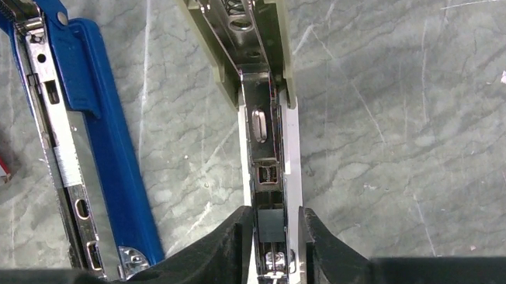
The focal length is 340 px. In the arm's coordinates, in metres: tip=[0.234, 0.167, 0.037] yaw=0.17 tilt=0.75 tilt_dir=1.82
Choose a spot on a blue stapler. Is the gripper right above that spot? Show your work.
Blue stapler: at (58, 49)
Spot straight below the gripper: (275, 217)
Gap right in the picture ≈ -0.099 m
Gap up in the picture ≈ 0.075 m
Picture right, in the arm's axes = (cos(yaw), sin(yaw)) = (cos(0.17), sin(0.17)) = (0.986, 0.169)
Picture up, in the arm's axes = (-sin(yaw), cos(yaw)) = (-0.169, 0.986)
Move = gap right × picture right + gap up × picture up = -0.099 × (0.986, 0.169) + 0.075 × (-0.169, 0.986) = (-0.110, 0.057) m
New position = tip + move = (0.234, 0.167) + (-0.110, 0.057) = (0.124, 0.224) m
Distance to move = √((-0.110)² + 0.057²) = 0.124 m
Lined up (within 0.02 m)? 0.124 ≥ 0.02, so no
